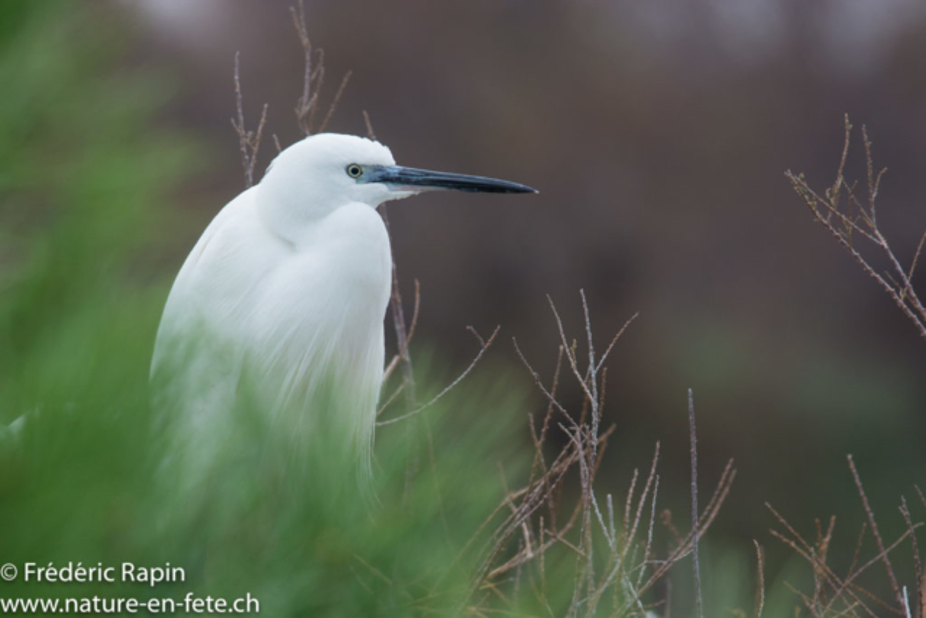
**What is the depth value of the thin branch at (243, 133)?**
I'd estimate 717 millimetres.

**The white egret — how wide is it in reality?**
Around 113 millimetres, I'd say.

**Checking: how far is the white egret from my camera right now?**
About 725 millimetres from the camera.

